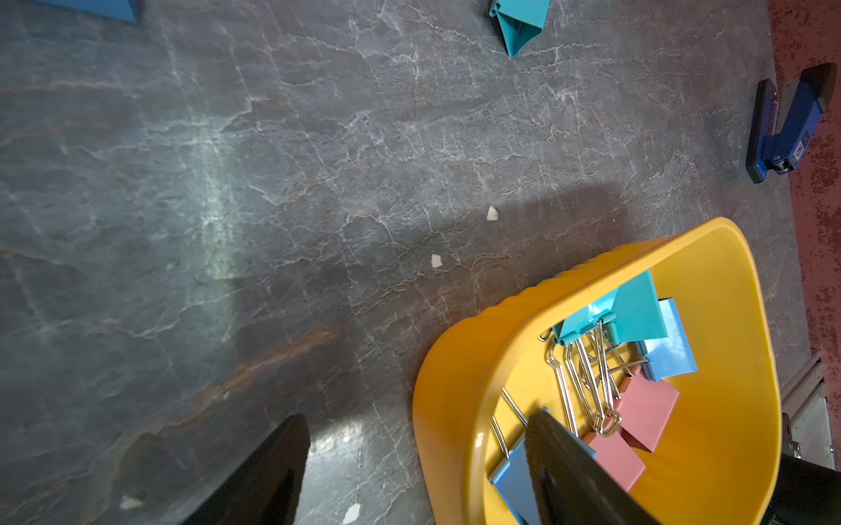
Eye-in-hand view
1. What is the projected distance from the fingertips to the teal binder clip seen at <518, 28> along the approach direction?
Around 15.9 cm
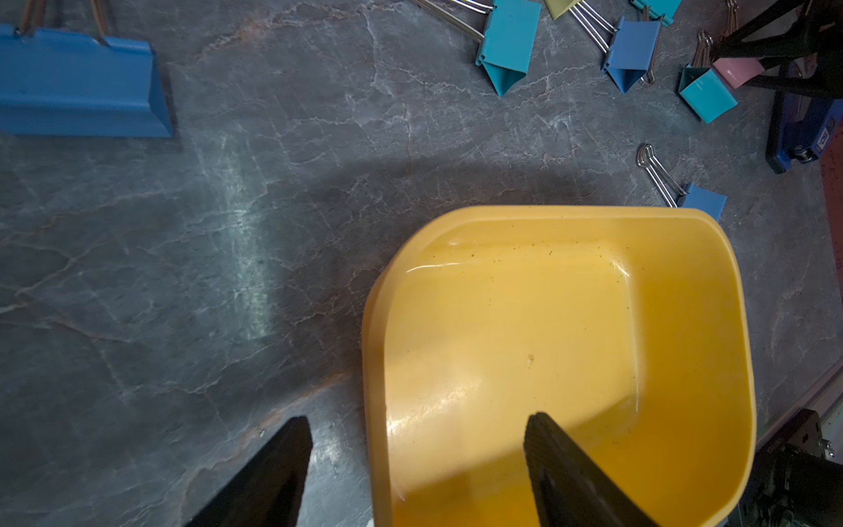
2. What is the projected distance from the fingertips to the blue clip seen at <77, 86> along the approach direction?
Around 5.7 cm
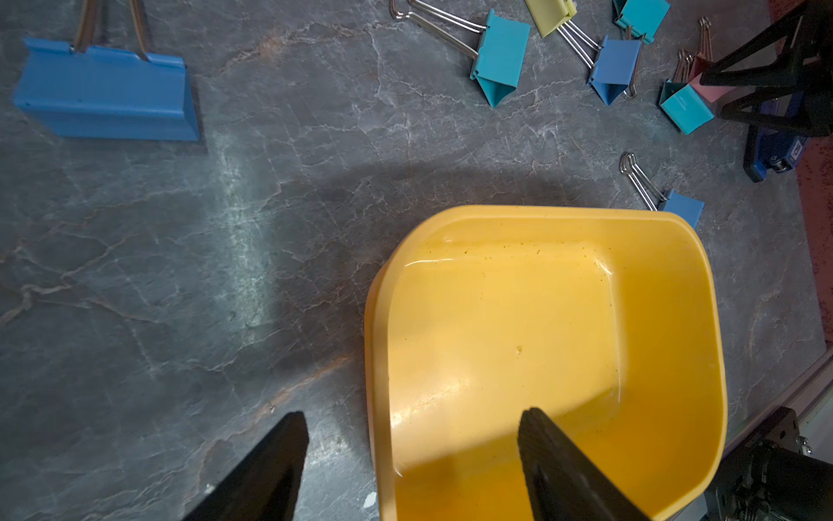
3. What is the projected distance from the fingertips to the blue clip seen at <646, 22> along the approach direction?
Around 28.8 cm
